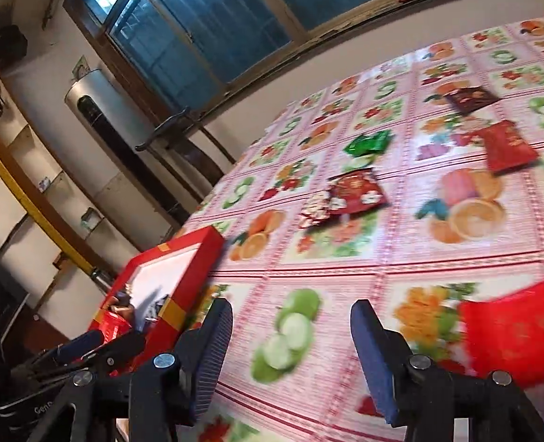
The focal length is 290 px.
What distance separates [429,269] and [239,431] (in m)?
0.17

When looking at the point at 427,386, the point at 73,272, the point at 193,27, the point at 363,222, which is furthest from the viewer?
the point at 73,272

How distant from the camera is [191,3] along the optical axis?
147.5 centimetres

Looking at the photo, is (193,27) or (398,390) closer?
(398,390)

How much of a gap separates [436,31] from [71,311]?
2.78 meters

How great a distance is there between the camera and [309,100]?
2.442 feet

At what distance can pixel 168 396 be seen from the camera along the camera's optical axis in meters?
0.07

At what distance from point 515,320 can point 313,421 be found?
0.414 ft

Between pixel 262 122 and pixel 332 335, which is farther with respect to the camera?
pixel 262 122

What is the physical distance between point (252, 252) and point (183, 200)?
187.6 cm

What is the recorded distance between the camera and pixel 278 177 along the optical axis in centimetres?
46.5

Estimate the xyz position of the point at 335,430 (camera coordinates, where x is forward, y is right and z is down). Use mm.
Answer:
(126, 33, 116)

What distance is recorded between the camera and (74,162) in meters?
1.84

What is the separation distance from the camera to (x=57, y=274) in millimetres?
1652

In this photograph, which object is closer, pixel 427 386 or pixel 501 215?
pixel 427 386

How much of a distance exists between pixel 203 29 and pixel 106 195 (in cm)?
143.5

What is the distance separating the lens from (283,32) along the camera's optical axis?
1418mm

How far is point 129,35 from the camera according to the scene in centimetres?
178.8

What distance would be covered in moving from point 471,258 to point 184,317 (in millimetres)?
287

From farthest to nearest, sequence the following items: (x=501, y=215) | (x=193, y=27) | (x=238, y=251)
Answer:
(x=193, y=27)
(x=238, y=251)
(x=501, y=215)

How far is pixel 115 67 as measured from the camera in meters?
1.81

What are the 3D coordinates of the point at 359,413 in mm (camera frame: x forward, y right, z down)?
(128, 47, 106)

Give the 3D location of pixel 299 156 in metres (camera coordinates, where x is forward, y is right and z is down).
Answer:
(0.483, 0.046, -0.110)
